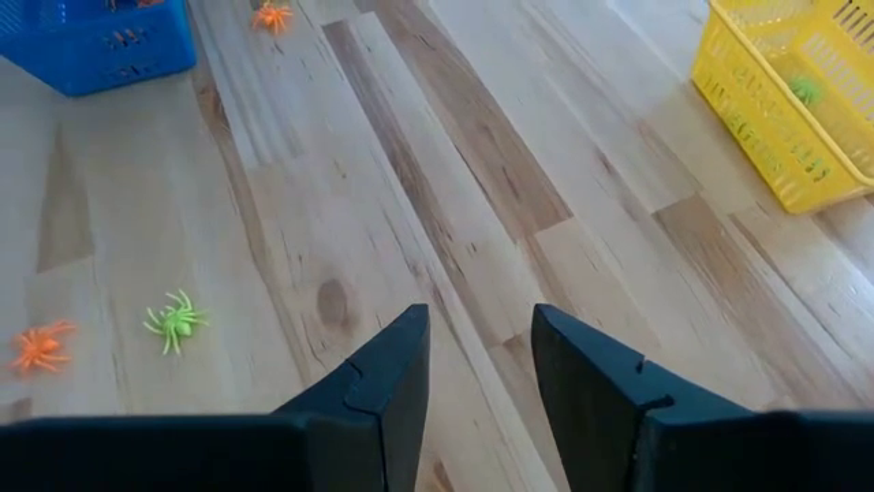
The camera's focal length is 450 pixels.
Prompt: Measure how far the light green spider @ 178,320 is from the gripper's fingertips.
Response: ~8.1 inches

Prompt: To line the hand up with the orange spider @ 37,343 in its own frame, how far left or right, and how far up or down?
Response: 9.0 inches left, 3.0 inches down

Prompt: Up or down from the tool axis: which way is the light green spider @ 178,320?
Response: down

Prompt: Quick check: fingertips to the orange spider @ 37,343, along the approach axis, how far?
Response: ~4.1 inches

